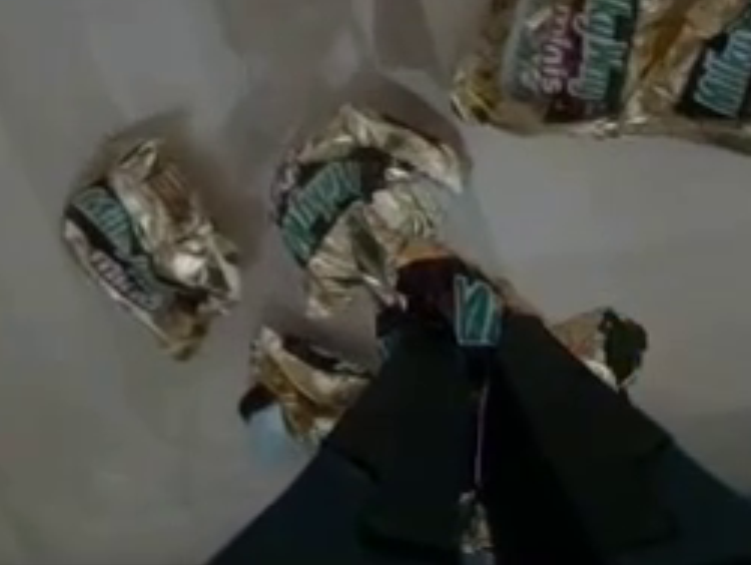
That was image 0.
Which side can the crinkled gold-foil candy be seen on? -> left
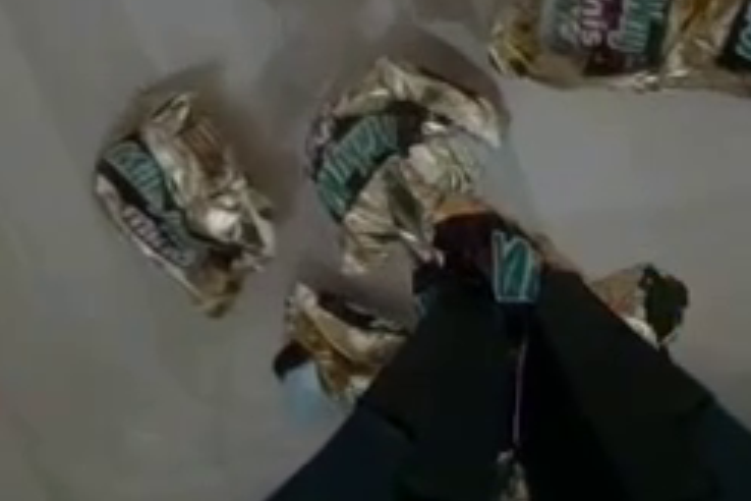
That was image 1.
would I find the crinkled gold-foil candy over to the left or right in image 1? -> left
